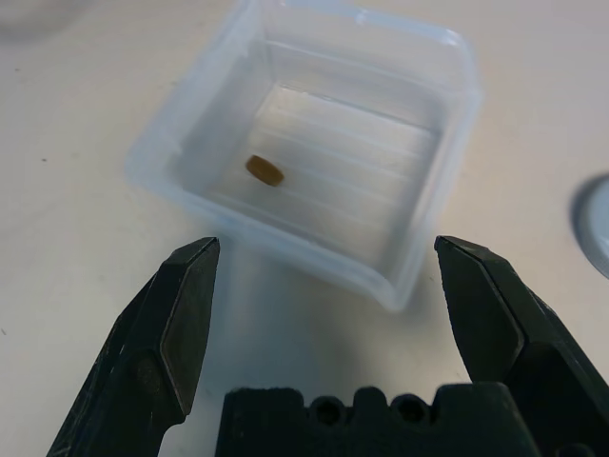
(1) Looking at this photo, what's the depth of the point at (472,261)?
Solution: Approximately 10.0 centimeters
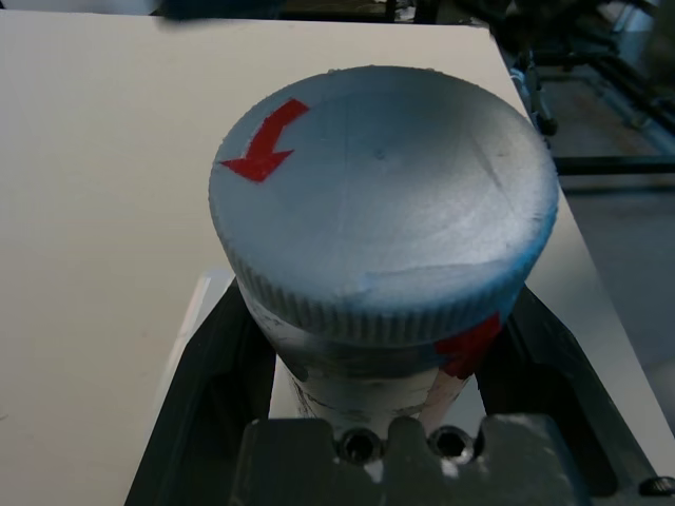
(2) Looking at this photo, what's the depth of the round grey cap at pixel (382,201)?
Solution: Approximately 6.6 centimeters
